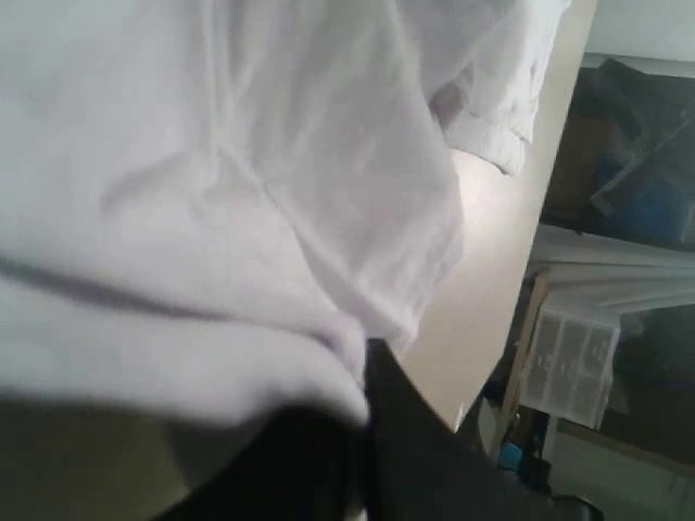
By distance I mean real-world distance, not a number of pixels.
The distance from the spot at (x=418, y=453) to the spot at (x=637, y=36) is 1.41 m.
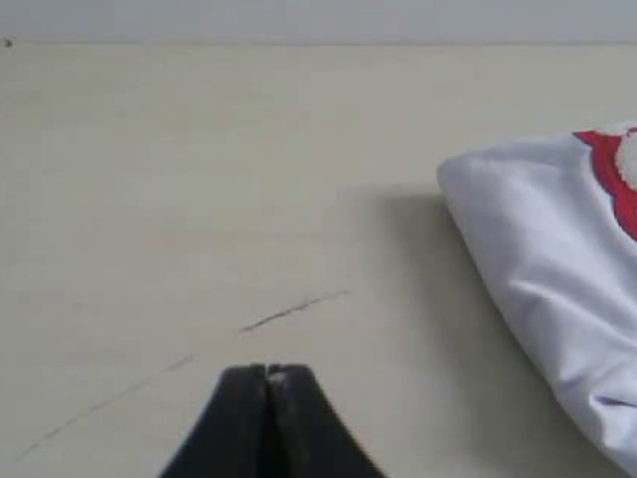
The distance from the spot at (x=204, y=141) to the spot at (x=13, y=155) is 0.13 m.
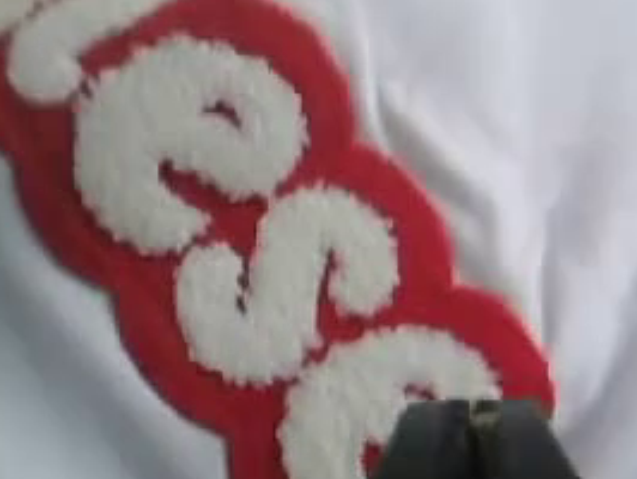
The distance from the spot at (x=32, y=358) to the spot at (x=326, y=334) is 0.06 m.
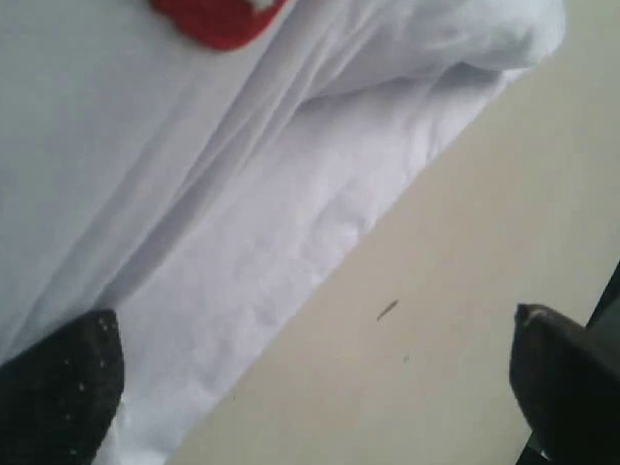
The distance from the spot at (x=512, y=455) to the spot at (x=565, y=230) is 0.16 m.
